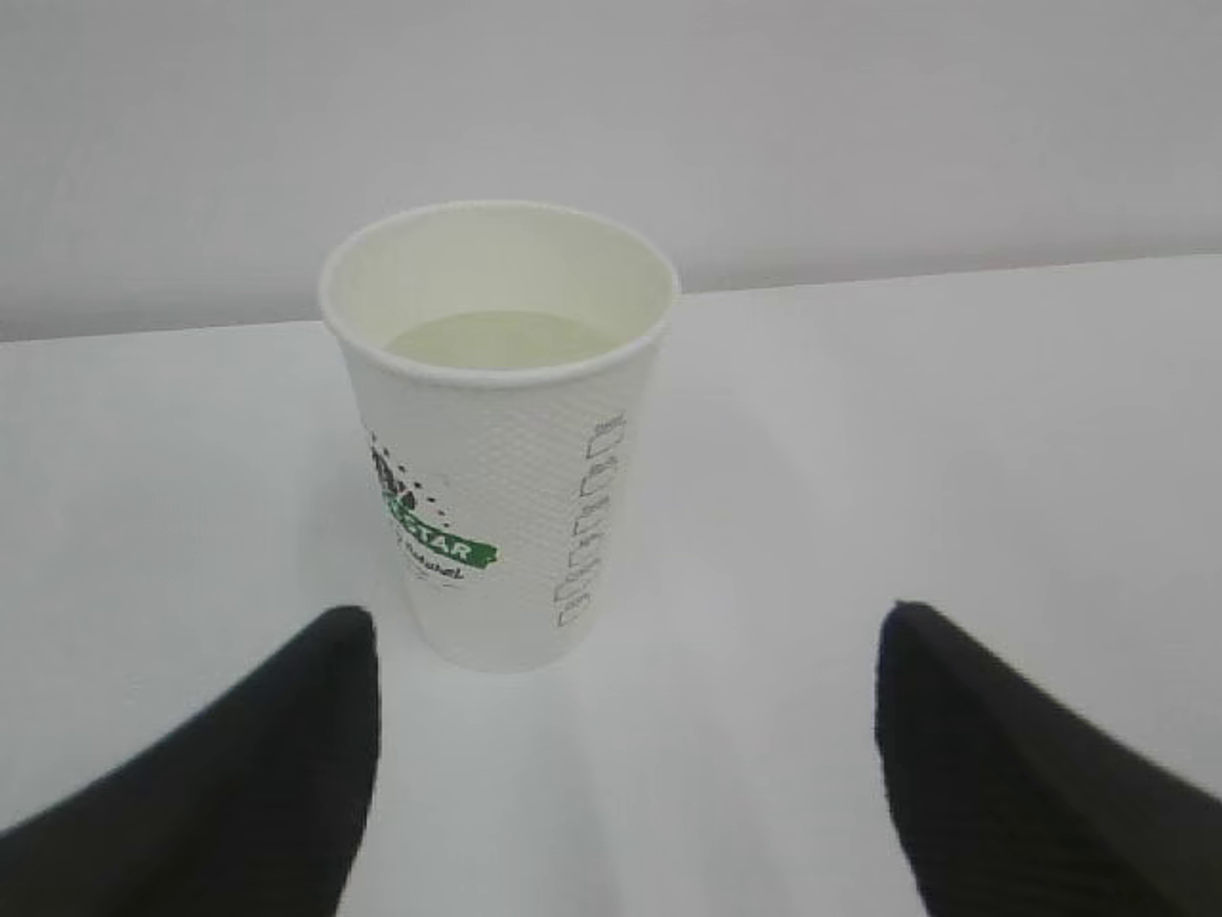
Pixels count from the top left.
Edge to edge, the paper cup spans 68 mm.
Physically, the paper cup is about 122 mm in length.
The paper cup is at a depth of 206 mm.
